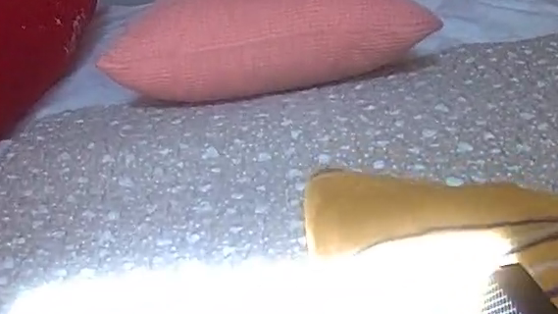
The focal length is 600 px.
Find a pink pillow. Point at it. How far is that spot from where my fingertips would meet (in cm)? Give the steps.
Where the fingertips would meet: pixel (222, 247), depth ~ 13.1 cm
Pink pillow: pixel (269, 24), depth ~ 71.0 cm
Forward = object depth - fingertip depth = 71.0 - 13.1 = 57.9 cm
Right of the fingertips ~ 5.4 cm
Down from the fingertips ~ -11.3 cm
Total distance = sqrt(forward**2 + right**2 + down**2) = sqrt(57.9**2 + 5.4**2 + (-11.3)**2) = 59.2 cm
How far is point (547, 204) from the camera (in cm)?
33.8
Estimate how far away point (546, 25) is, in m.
0.846
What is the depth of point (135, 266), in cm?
46.4
